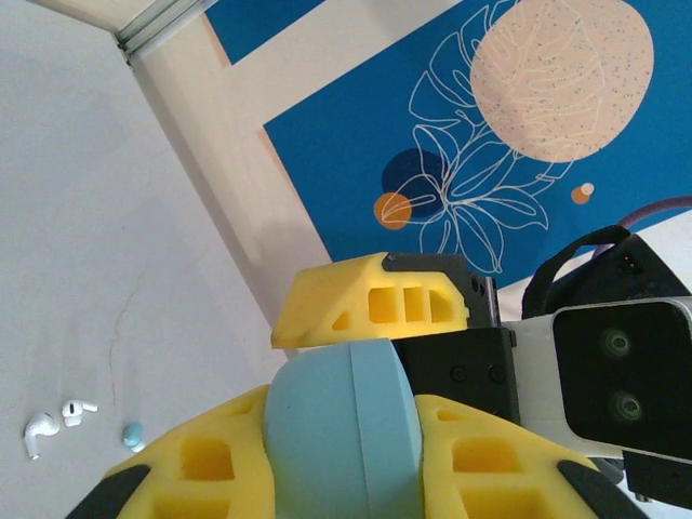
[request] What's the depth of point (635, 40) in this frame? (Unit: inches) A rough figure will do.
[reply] About 23 inches.
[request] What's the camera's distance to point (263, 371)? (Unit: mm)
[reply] About 637 millimeters.
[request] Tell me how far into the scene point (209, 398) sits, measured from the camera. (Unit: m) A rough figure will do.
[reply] About 0.52 meters.
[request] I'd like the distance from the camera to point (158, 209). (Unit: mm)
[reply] About 585 millimeters.
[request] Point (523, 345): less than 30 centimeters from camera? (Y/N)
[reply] Y.
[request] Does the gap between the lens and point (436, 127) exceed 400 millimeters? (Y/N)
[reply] Y.
